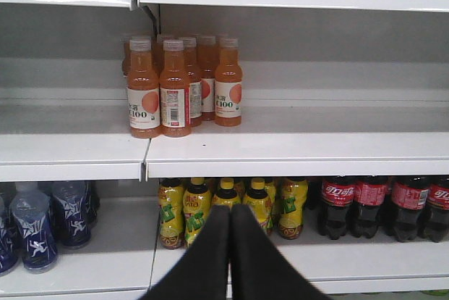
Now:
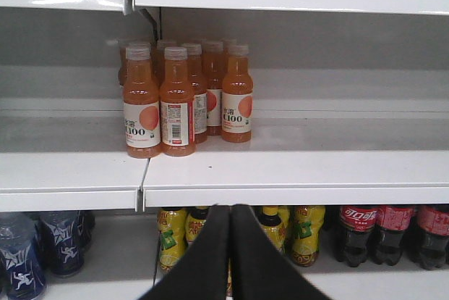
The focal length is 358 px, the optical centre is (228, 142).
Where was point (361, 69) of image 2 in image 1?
[341, 61]
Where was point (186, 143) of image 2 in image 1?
[183, 125]
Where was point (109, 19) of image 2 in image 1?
[113, 16]
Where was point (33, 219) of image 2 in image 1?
[47, 195]
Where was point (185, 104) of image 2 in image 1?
[182, 90]
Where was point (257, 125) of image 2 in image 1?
[246, 112]
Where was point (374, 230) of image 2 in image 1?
[353, 205]
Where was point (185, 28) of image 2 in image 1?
[181, 24]
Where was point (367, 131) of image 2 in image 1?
[346, 117]
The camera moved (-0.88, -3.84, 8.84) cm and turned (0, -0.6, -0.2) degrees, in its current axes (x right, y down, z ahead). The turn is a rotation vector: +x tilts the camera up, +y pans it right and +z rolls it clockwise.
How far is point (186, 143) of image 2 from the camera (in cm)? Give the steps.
Same point in image 1: (183, 125)
Lens distortion: small
Without the rotation = (183, 125) rotated by (0, 0.6, 0.2) degrees = (187, 125)
Disparity in y = 125 − 143 = -18 px
Pixels from centre = 125 − 142 = -17 px
Depth = (focal length × move down − pixels from centre × move ahead) / disparity = (358 × (-3.84) − (-17) × 8.84) / (-18) = (-1374.72 − (-150.28)) / (-18) = -1224.44 / (-18) = 68.0 cm
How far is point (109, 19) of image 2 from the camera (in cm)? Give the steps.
Same point in image 1: (113, 16)
Lens distortion: small
Without the rotation = (113, 16) rotated by (0, 0.6, 0.2) degrees = (118, 16)
Disparity in x = 118 − 109 = 9 px, too small to triangulate
Estimated depth ≈ 78.9 cm
